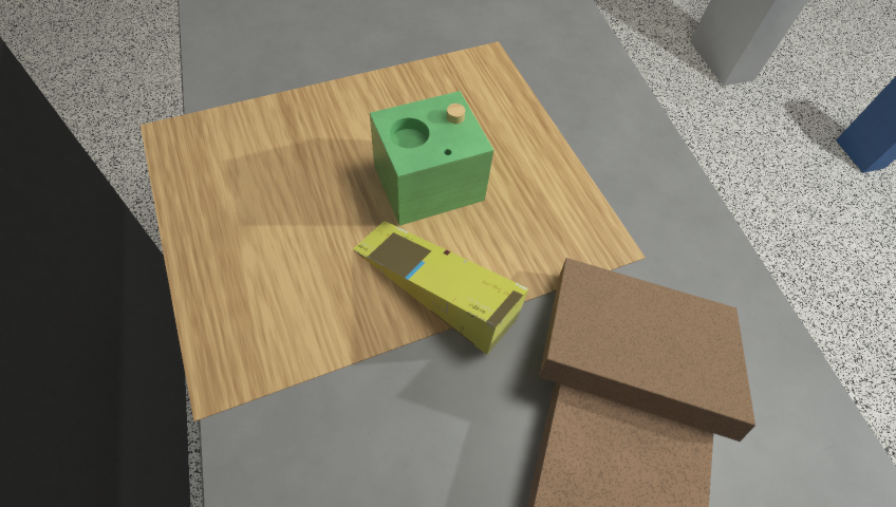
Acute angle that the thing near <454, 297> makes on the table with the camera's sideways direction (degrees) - 40 degrees
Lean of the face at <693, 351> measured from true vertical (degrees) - 72 degrees
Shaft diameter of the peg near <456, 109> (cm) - 1.6 centimetres
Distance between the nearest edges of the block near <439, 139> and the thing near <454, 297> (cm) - 0.5 centimetres
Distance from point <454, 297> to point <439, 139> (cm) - 14.4 centimetres
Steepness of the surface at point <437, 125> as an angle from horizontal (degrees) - 0 degrees
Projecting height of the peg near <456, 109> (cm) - 0.9 centimetres
